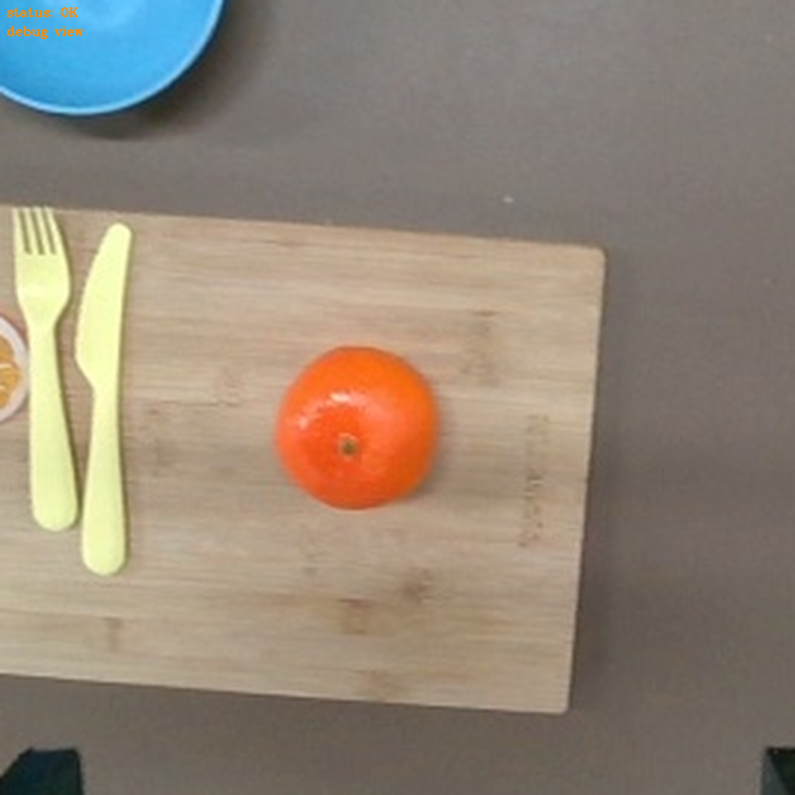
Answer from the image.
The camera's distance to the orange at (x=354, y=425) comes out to 50.9 cm.
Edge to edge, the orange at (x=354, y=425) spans 7.4 cm.
